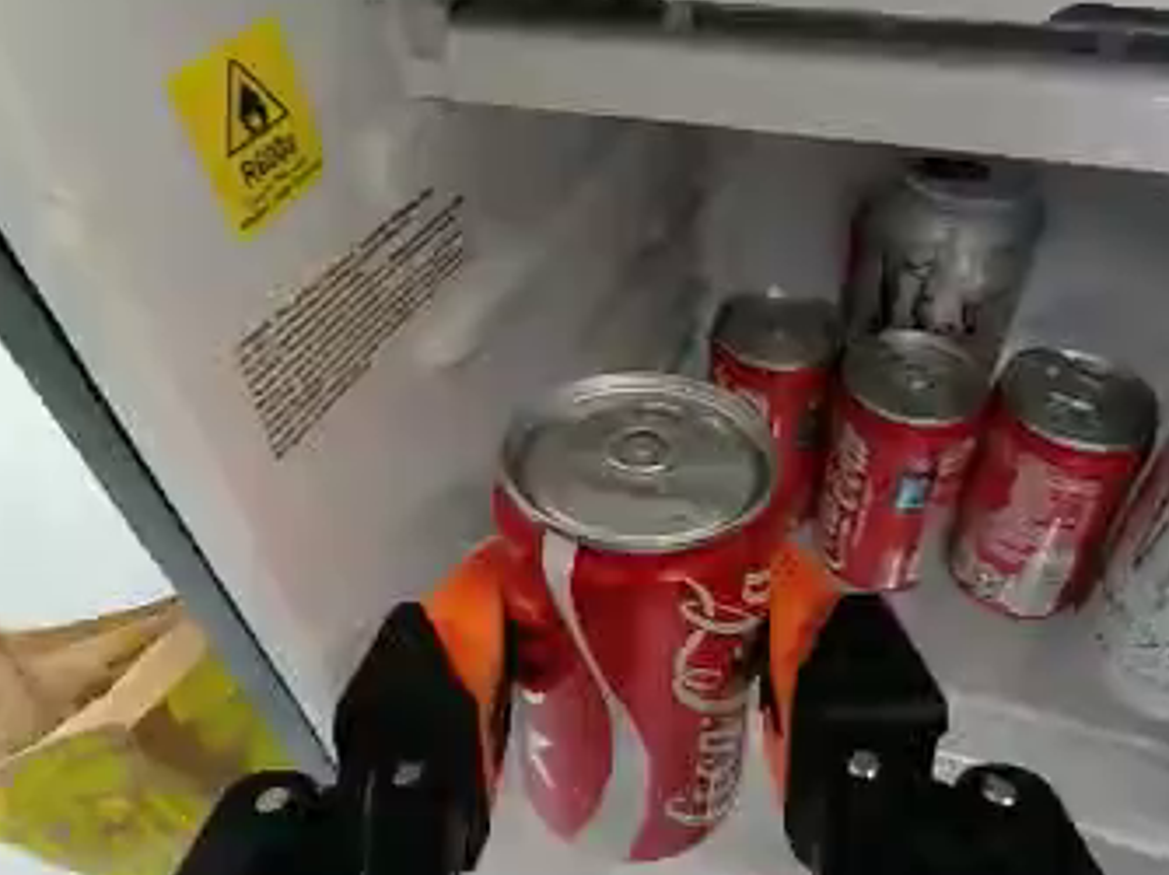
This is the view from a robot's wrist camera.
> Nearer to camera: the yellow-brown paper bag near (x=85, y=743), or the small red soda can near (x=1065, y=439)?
The small red soda can
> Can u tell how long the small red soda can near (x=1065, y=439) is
105 mm
